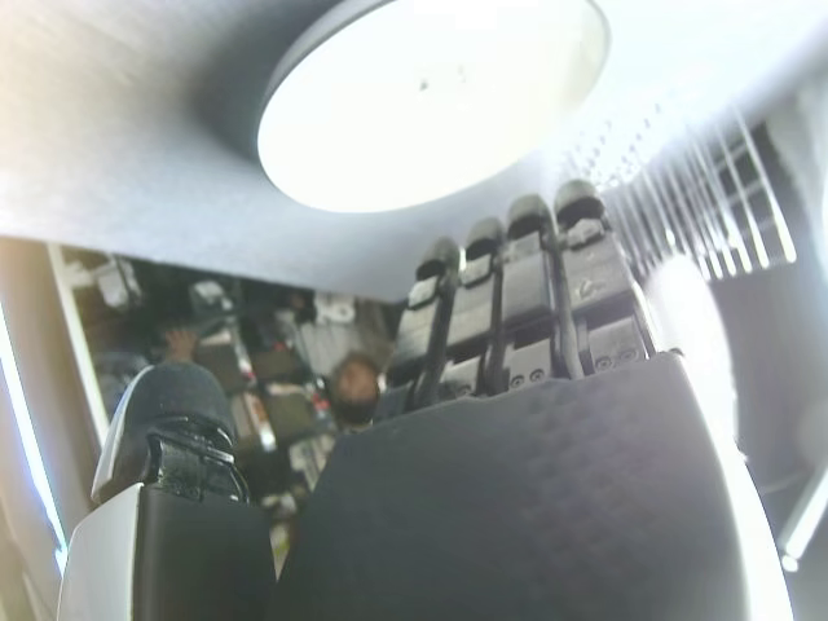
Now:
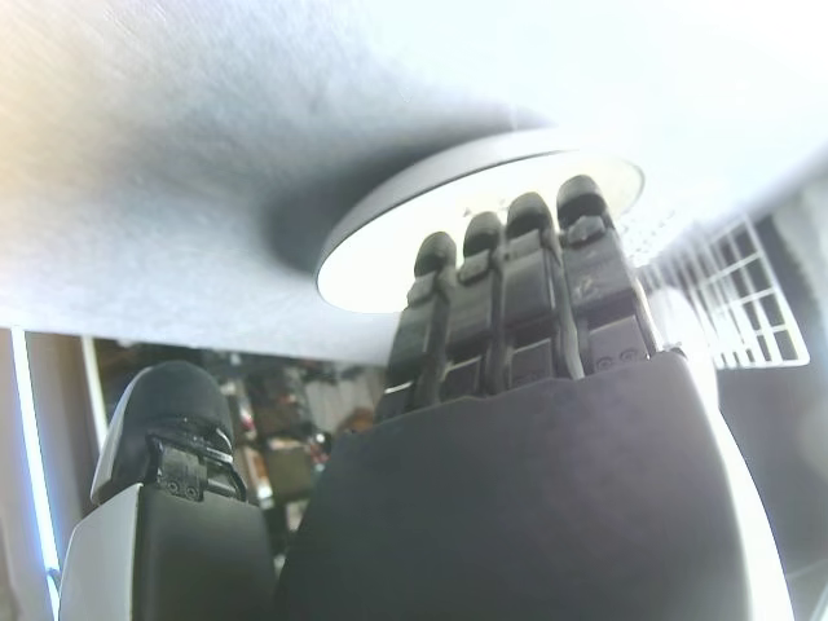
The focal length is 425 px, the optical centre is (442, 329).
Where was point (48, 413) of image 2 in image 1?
[32, 347]
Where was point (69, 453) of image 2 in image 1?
[57, 386]
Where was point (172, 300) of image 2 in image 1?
[121, 197]
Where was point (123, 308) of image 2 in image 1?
[69, 205]
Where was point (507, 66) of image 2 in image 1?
out of view
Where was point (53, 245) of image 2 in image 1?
out of view
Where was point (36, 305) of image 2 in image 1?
out of view
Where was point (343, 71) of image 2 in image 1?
out of view
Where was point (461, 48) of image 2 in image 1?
out of view
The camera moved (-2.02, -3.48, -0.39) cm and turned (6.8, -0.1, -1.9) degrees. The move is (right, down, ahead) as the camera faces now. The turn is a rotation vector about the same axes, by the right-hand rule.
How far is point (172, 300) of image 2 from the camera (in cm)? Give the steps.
Same point in image 1: (121, 197)
Lens distortion: small
Corrected for the turn = (121, 197) rotated by (-6.8, 0.1, 1.9) degrees = (135, 241)
Parallax in y = 241 − 300 = -59 px
Pixels from centre = 241 − 329 = -88 px
Depth = (focal length × move down − pixels from centre × move ahead) ÷ parallax = (425 × (-3.48) − (-88) × (-0.39)) ÷ (-59) = (-1479 − 34.32) ÷ (-59) = -1513.32 ÷ (-59) = 25.6 cm
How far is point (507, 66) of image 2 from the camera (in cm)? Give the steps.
Same point in image 1: out of view, so can't triangulate
Estimated depth ≈ 16.0 cm
